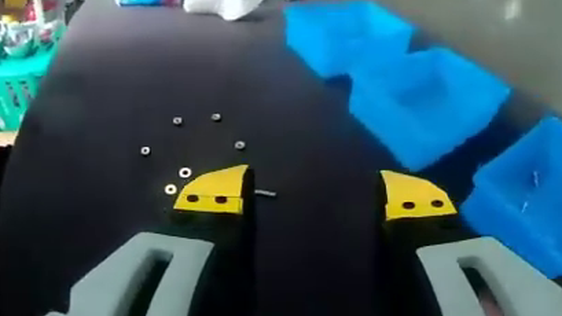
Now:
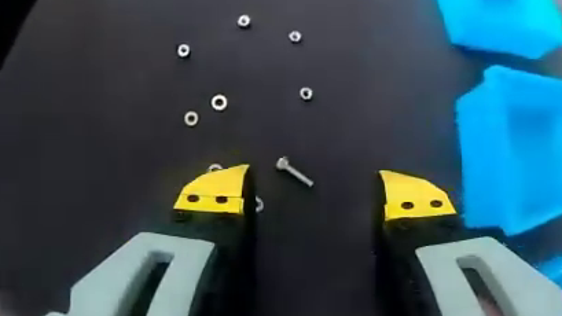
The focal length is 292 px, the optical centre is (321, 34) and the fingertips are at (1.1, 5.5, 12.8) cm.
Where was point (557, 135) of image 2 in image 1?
[440, 86]
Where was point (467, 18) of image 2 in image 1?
[329, 56]
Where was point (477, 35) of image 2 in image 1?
[339, 62]
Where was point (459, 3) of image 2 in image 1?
[318, 49]
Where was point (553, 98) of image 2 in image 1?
[423, 66]
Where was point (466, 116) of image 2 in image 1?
[360, 111]
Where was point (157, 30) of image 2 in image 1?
[118, 146]
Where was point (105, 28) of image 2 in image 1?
[77, 156]
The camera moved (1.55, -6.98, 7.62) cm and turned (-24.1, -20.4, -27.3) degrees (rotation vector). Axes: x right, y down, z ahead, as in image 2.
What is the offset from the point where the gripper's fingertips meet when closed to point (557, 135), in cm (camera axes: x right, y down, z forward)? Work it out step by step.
In image 1: (440, 86)
Lens distortion: too large to triangulate
Depth by eye ≈ 22.0 cm
Right of the camera ≈ 25.0 cm
Down from the camera ≈ 10.7 cm
Offset = (right, down, depth) - fingertips = (25.0, 10.7, 22.0) - (1.1, 5.5, 12.8) = (23.9, 5.2, 9.2) cm
Would the fingertips close on that exact spot? no
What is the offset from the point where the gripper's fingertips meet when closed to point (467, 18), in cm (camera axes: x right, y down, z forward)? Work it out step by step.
In image 1: (329, 56)
Lens distortion: significant, but it mostly cancels in the depth
Corrected for the turn = (329, 56) rotated by (24.1, 20.4, 27.3) degrees = (459, -42)
Disparity in y = -42 - 18 = -60 px
Pixels from centre = -42 - 34 = -76 px
Depth = (focal length · move down - pixels from centre · move ahead) / disparity = (292 · (-6.98) - (-76) · 7.62) / (-60) = (-2038.16 - (-579.12)) / (-60) = -1459.04 / (-60) = 24.3 cm
Right of the camera ≈ 13.4 cm
Down from the camera ≈ -1.5 cm
Offset = (right, down, depth) - fingertips = (13.4, -1.5, 24.3) - (1.1, 5.5, 12.8) = (12.3, -7.0, 11.5) cm
Would the fingertips close on that exact spot? no
